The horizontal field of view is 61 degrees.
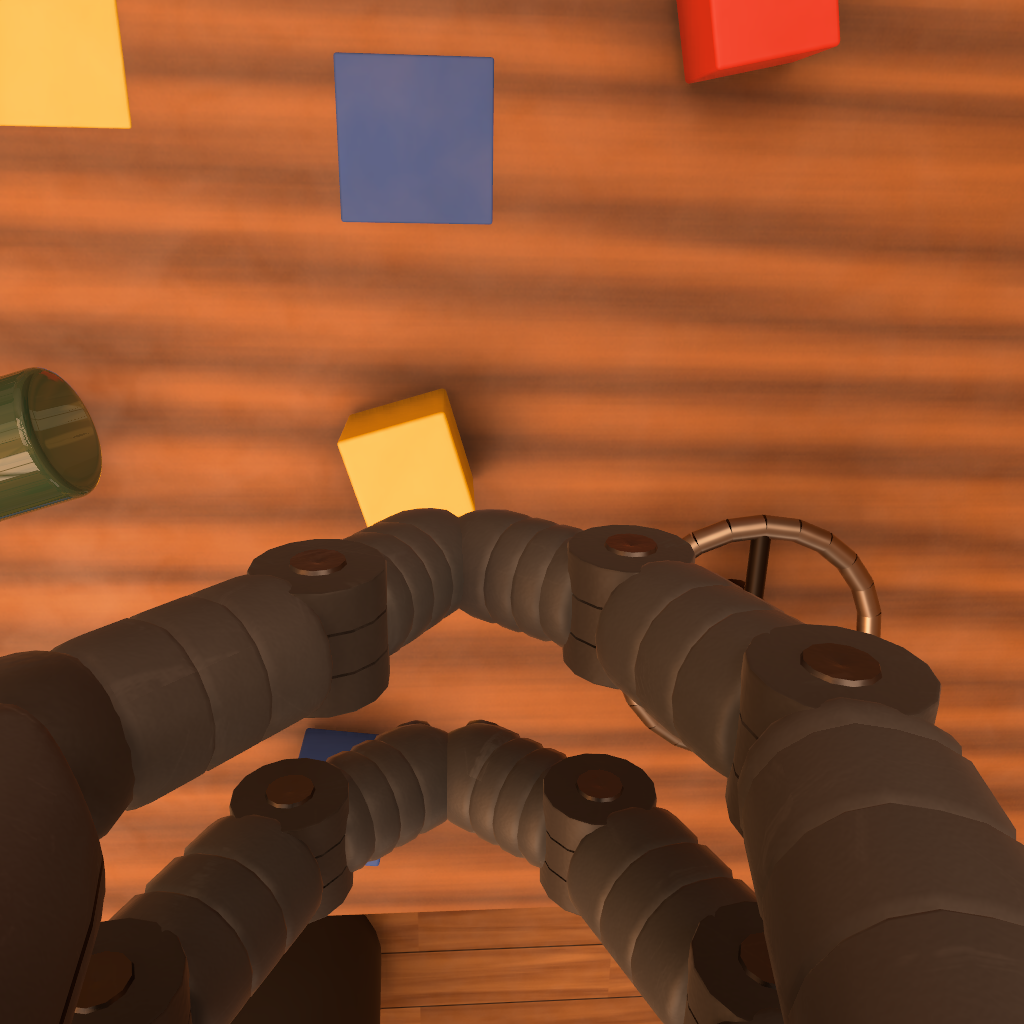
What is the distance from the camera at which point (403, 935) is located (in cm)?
162.8

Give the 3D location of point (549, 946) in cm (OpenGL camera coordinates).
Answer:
(7.2, -83.3, -166.2)

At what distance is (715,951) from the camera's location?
0.096 meters

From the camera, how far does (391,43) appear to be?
1.321 ft

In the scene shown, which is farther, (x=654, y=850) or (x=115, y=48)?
(x=115, y=48)

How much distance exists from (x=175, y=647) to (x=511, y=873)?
0.546 meters

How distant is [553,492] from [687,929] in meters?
0.391

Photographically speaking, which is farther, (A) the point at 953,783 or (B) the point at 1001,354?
(B) the point at 1001,354

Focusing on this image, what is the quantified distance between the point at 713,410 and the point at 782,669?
1.345 ft

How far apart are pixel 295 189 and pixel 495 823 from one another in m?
0.373

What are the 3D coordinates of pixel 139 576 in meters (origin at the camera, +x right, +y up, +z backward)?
(-0.209, -0.036, -0.487)

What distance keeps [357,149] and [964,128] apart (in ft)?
0.988

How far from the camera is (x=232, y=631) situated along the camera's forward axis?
88 millimetres

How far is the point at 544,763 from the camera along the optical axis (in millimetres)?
128

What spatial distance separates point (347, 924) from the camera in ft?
5.053

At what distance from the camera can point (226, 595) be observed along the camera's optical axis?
9.3 cm

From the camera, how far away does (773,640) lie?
0.086m

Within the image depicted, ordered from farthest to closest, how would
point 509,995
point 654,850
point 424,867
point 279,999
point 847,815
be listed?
point 509,995, point 279,999, point 424,867, point 654,850, point 847,815

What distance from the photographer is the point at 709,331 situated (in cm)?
46.0

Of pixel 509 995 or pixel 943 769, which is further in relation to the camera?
pixel 509 995

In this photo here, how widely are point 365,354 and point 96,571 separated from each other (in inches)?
7.72

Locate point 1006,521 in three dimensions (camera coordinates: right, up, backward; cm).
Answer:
(29.2, -0.6, -51.2)

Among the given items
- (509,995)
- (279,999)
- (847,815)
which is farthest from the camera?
(509,995)
